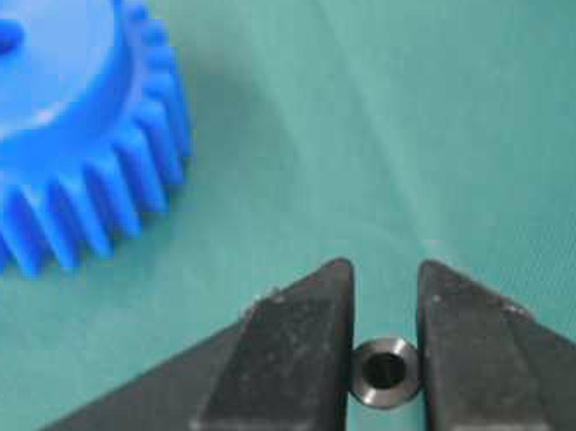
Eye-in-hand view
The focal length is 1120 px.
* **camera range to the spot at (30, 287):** 29.0 cm
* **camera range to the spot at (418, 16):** 33.0 cm
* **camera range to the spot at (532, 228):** 28.6 cm
